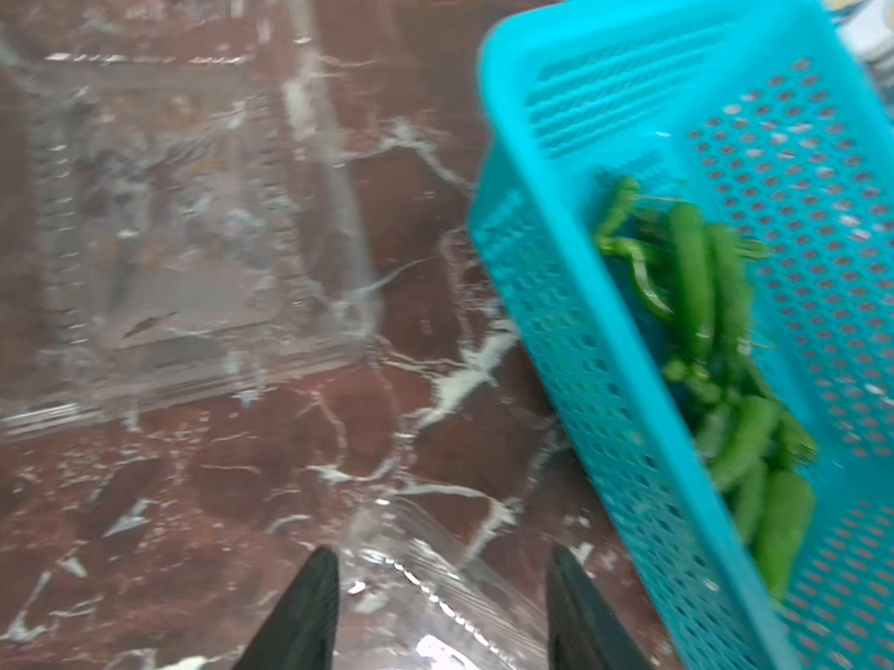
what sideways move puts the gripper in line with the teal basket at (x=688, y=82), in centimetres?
17.1 cm to the right or so.
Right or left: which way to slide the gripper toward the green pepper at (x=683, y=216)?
I'm going with right.
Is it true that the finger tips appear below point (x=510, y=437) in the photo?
Yes.
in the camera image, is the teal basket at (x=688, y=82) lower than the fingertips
No.
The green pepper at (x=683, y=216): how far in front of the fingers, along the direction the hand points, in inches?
8.2 in along the approach axis.
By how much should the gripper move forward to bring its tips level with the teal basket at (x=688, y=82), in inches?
11.1 in more.
